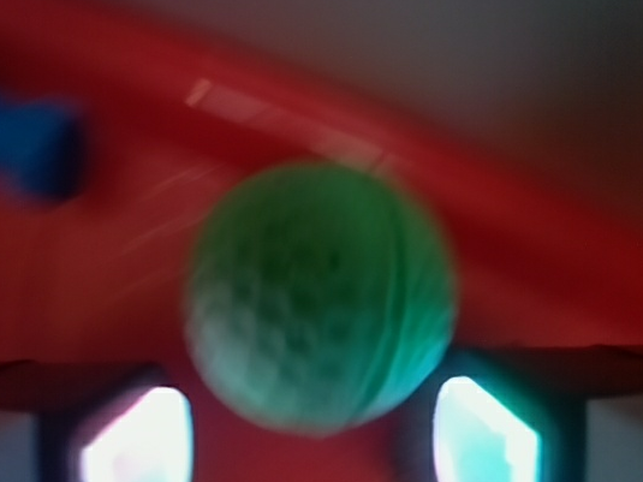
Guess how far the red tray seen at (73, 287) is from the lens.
~8.8 cm
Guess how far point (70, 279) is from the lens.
~8.8 cm
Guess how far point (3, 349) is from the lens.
~8.5 cm
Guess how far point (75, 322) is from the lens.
~8.8 cm
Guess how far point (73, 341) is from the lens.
~8.8 cm
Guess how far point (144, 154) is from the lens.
~9.2 cm
